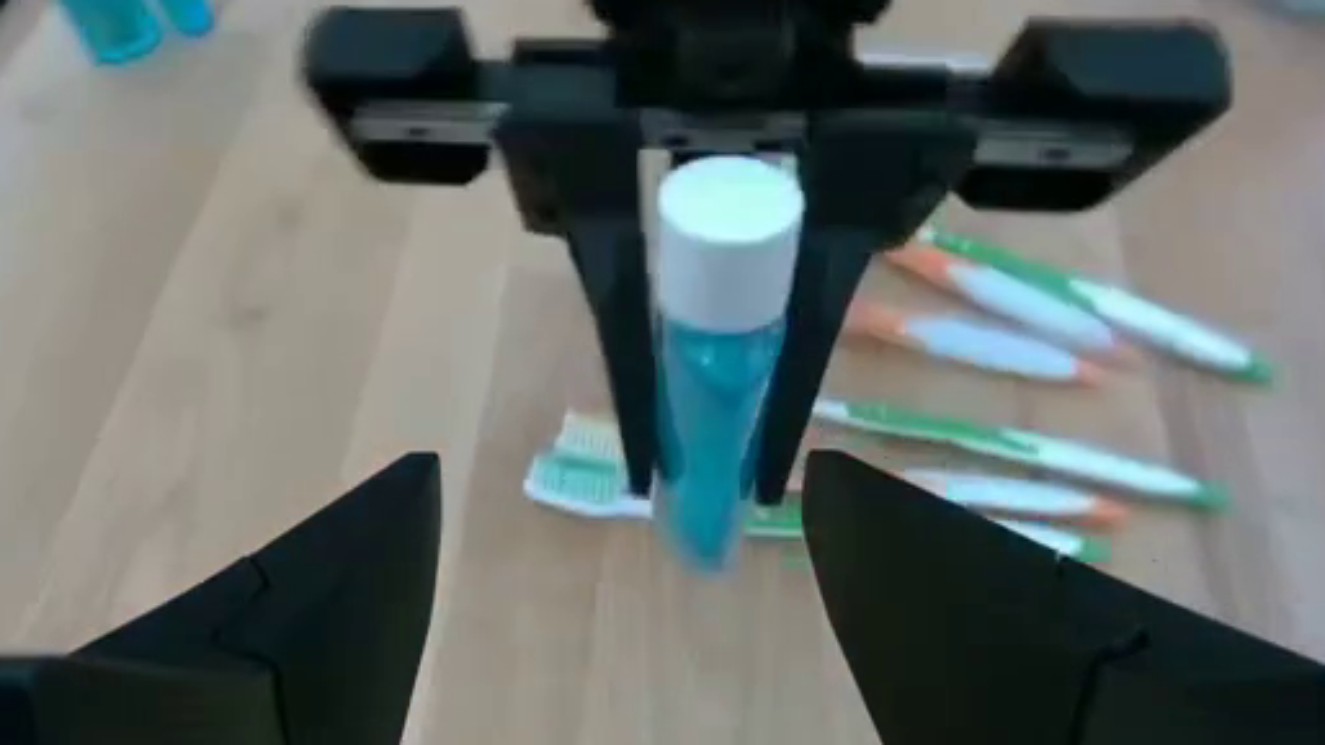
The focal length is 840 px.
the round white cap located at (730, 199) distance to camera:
5 inches
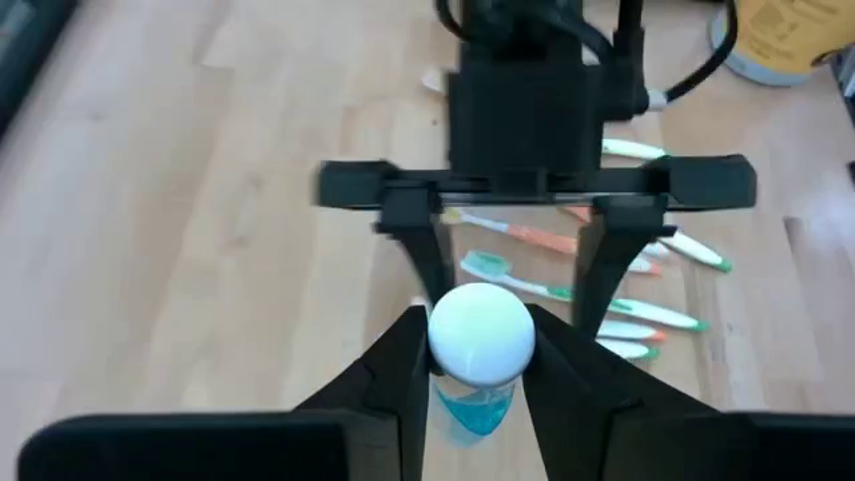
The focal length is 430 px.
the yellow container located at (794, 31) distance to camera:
14 inches
